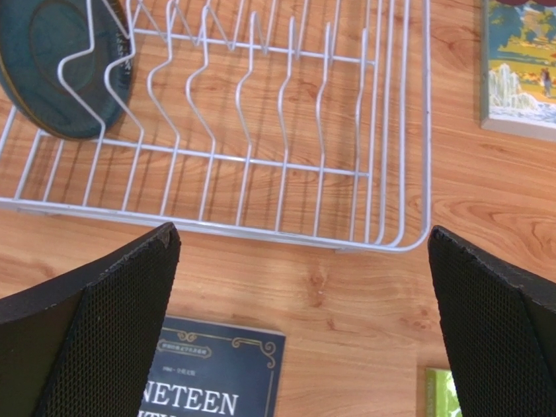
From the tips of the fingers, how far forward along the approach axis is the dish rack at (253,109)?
224 millimeters.

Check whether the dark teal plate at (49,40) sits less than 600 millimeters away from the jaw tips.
Yes.

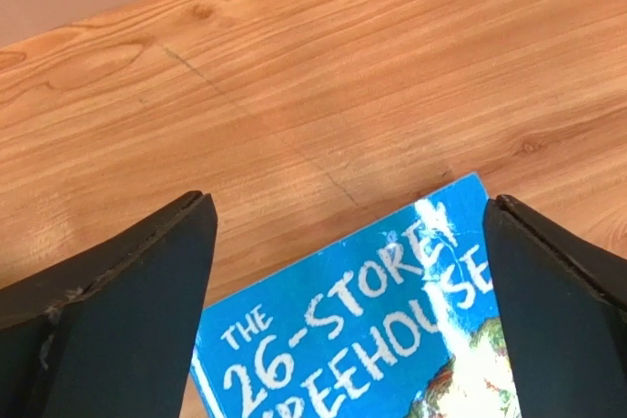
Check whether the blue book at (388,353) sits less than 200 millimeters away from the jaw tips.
Yes.

